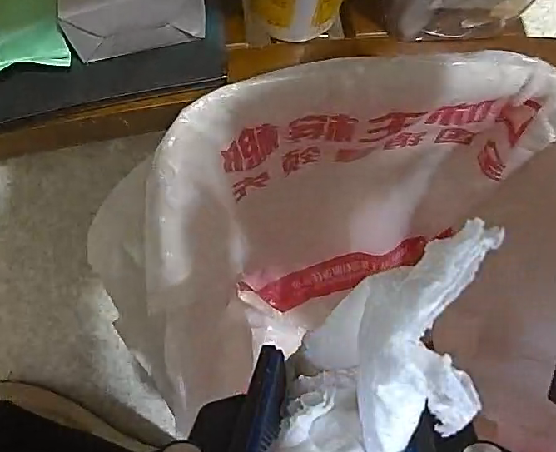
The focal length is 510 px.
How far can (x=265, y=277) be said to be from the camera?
40.0 cm

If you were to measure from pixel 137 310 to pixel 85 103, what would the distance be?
0.109 meters

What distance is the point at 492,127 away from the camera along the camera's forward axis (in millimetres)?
270

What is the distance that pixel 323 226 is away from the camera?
381 mm

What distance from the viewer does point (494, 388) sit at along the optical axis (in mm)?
292

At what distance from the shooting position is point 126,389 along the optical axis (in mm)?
415

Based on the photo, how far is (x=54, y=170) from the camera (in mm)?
428

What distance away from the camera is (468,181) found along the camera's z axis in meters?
0.317

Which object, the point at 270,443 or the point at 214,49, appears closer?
the point at 270,443

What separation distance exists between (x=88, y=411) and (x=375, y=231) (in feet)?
0.935

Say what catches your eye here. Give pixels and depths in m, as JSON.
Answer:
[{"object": "low wooden shelf", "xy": [63, 126], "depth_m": 0.258}, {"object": "crumpled white tissue", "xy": [389, 335], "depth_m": 0.085}]

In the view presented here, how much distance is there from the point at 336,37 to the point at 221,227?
124 mm

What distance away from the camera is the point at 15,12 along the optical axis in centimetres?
20.2

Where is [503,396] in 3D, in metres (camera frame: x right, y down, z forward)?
(0.138, 0.106, 0.281)

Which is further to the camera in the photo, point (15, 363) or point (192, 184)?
point (15, 363)

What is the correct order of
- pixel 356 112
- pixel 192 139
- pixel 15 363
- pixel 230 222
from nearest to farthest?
pixel 192 139 < pixel 356 112 < pixel 230 222 < pixel 15 363

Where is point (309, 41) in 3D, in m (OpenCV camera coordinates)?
(0.016, -0.103, 0.272)

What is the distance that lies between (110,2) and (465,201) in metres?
0.259
